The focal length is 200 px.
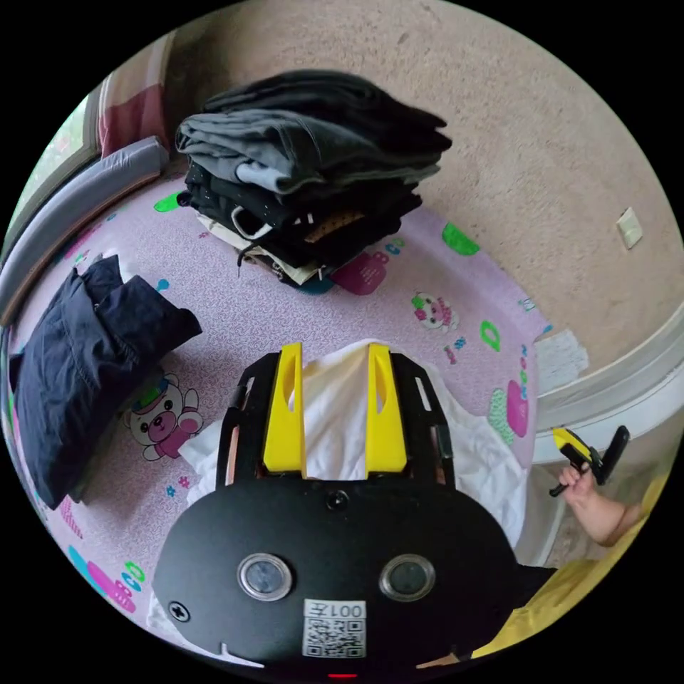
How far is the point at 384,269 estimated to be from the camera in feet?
1.34

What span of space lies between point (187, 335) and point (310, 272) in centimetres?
17.7

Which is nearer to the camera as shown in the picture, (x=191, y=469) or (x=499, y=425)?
(x=191, y=469)

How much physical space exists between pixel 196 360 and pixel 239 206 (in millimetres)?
201

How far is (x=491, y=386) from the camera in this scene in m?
0.36

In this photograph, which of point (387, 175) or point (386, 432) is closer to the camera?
point (386, 432)

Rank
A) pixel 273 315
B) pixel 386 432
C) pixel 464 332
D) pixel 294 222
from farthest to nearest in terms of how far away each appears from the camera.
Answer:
pixel 464 332
pixel 273 315
pixel 294 222
pixel 386 432

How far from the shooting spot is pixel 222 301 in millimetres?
274

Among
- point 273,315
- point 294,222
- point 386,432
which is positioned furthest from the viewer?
point 273,315

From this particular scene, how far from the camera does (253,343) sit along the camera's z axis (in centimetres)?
26.4

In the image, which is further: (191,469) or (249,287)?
(249,287)

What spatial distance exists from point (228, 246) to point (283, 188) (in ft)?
0.91

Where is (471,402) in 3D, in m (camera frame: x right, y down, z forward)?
(0.240, 0.104, 0.329)

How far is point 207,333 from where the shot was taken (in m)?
0.25

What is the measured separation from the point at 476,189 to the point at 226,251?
1.973 feet

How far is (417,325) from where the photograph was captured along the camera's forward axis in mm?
367

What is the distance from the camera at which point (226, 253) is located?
0.31 m

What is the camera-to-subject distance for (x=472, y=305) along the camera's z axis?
0.46 metres

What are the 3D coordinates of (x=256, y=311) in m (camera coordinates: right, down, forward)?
(-0.136, -0.056, 0.285)

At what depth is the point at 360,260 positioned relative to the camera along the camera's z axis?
1.309 ft

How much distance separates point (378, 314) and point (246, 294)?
0.23m

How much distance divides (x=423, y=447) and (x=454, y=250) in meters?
0.63

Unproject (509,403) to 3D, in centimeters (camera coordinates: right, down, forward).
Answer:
(38.3, 13.0, 36.1)
